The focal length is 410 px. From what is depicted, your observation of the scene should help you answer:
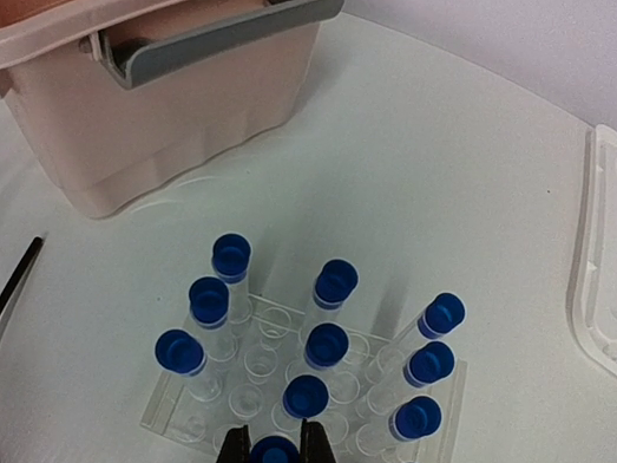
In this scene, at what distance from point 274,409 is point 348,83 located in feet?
0.90

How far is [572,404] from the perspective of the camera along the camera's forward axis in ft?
0.68

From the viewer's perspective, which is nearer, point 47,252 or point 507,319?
point 47,252

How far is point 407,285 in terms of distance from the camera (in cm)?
23.8

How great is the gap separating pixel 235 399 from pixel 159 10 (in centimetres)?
17.7

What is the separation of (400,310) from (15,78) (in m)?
0.22

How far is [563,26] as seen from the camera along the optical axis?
1.168ft

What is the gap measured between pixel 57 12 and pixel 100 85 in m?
0.04

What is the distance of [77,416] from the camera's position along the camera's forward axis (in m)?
0.17

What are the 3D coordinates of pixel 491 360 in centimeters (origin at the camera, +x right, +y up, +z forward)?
(11.1, -7.6, 21.8)

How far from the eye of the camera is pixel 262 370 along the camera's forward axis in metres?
0.20

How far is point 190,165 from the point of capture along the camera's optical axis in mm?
250

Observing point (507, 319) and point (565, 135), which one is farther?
point (565, 135)

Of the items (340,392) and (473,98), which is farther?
(473,98)

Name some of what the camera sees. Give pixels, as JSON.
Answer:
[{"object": "clear plastic tube rack", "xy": [260, 365]}]

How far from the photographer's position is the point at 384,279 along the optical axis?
23.8 cm

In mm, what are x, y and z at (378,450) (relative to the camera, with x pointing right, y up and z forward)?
(36, -108, 180)

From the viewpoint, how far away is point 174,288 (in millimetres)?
213
